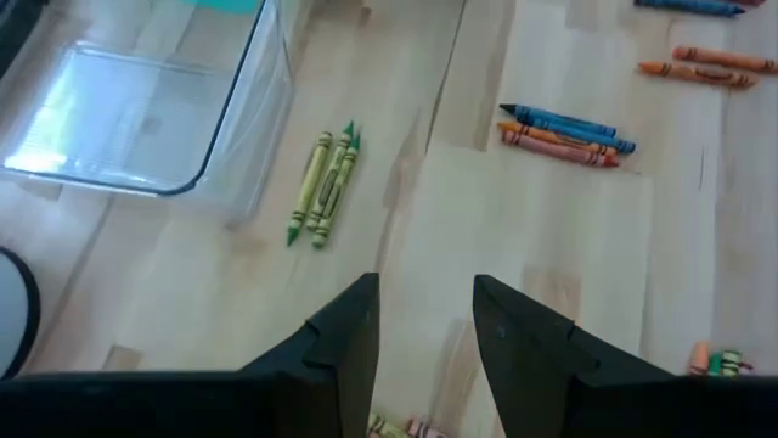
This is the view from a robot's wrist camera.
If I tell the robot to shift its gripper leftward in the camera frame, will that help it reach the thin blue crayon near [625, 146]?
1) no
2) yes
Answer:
1) no
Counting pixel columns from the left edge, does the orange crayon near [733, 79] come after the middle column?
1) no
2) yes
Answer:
2) yes
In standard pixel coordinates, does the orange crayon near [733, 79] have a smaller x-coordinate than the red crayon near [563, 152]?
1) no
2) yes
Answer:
1) no
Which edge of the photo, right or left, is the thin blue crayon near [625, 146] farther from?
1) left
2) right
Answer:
1) left
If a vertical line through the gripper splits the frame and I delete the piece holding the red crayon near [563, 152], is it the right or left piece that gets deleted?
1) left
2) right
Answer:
2) right
